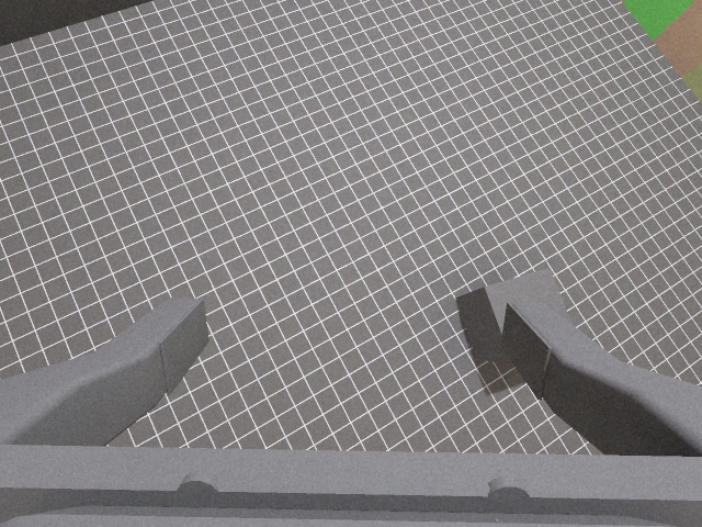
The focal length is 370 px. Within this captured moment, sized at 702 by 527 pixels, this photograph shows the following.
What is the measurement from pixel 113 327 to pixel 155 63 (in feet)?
0.72

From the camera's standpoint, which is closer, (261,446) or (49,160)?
(261,446)

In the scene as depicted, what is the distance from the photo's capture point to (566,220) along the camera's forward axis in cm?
32.3

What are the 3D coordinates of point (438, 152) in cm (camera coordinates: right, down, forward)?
(7.6, -9.7, 32.5)

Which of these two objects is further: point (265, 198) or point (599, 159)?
point (599, 159)

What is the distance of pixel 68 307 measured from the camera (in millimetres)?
261

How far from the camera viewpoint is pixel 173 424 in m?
0.25

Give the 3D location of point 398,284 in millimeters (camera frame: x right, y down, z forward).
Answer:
(37, 17, 292)

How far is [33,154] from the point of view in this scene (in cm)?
28.4

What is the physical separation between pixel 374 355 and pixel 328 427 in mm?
59

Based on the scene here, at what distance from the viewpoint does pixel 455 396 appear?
0.908 ft

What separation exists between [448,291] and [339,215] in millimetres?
105

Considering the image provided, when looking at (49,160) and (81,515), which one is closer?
(81,515)

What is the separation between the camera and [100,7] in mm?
434

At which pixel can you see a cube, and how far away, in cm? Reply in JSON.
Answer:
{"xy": [491, 305], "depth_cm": 24.4}

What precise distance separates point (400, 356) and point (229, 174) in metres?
0.20

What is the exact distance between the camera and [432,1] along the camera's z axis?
1.195ft

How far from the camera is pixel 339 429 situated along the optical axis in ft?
0.86
